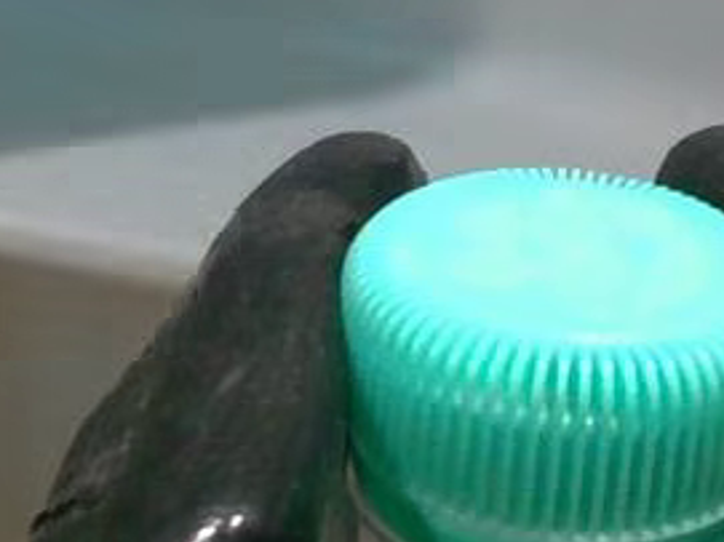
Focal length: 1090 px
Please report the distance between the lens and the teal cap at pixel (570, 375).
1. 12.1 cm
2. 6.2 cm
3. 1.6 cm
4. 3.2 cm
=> 2
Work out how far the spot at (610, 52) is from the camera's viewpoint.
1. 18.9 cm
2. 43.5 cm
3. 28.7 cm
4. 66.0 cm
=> 1
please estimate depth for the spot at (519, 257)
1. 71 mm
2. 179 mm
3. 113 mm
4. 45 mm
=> 1
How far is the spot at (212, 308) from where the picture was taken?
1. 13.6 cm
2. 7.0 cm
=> 2
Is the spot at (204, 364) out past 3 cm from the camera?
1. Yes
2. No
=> 1
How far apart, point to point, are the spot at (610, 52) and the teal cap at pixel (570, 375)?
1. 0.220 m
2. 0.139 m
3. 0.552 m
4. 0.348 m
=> 2
